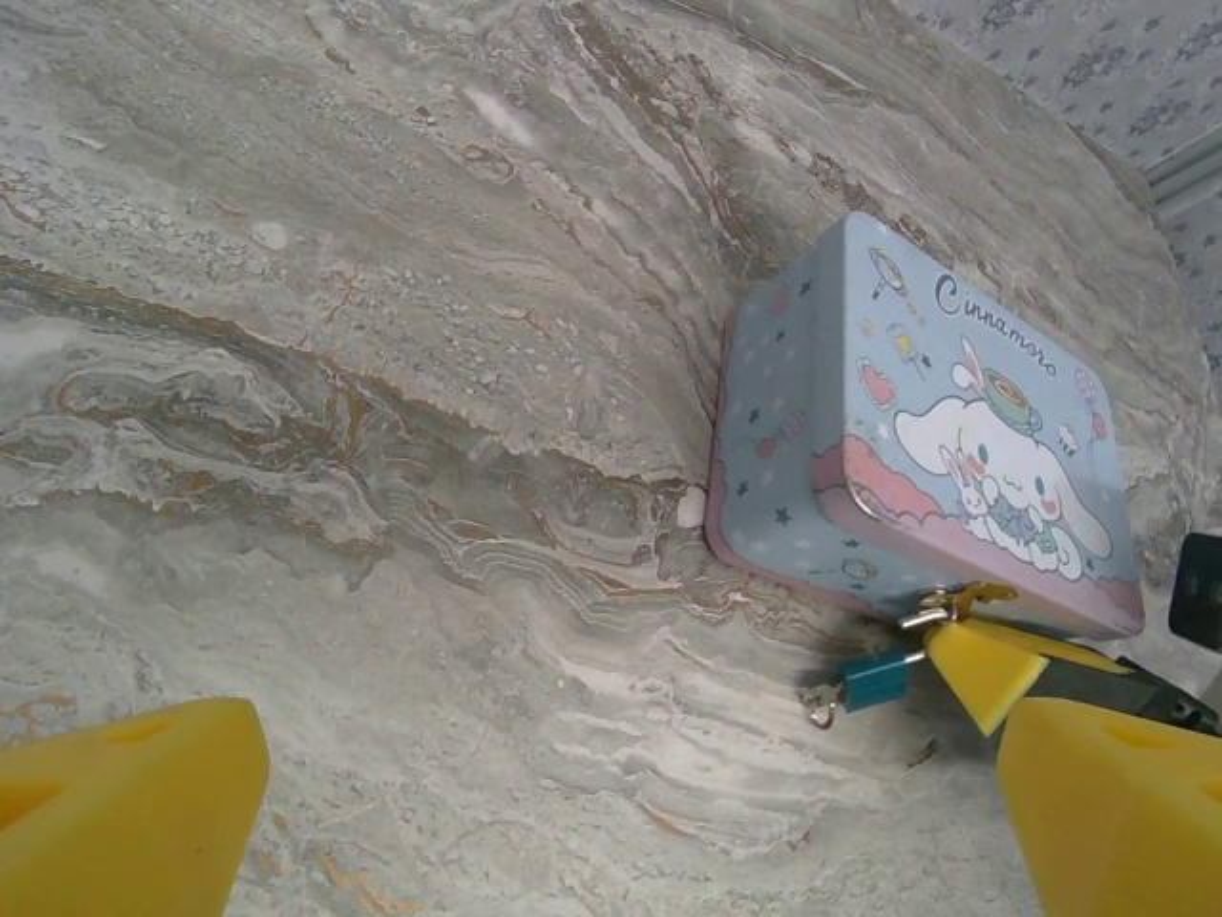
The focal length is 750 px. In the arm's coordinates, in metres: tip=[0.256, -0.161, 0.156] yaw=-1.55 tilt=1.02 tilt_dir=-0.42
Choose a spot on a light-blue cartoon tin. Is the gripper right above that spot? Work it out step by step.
Light-blue cartoon tin: at (909, 444)
Spot straight below the gripper: (325, 762)
Error right in the picture ≈ 0.153 m
Error up in the picture ≈ 0.101 m
Picture right, in the arm's axes = (cos(yaw), sin(yaw)) = (cos(-1.55), sin(-1.55)) = (0.021, -1.000)
Picture up, in the arm's axes = (-sin(yaw), cos(yaw)) = (1.000, 0.021)
Move = error right · picture right + error up · picture up = 0.153 · (0.021, -1.000) + 0.101 · (1.000, 0.021) = (0.104, -0.151) m
Goal = tip + move = (0.256, -0.161) + (0.104, -0.151) = (0.360, -0.312) m
Distance to move = √(0.104² + (-0.151)²) = 0.183 m
Lined up (within 0.02 m)? 0.183 ≥ 0.02, so no
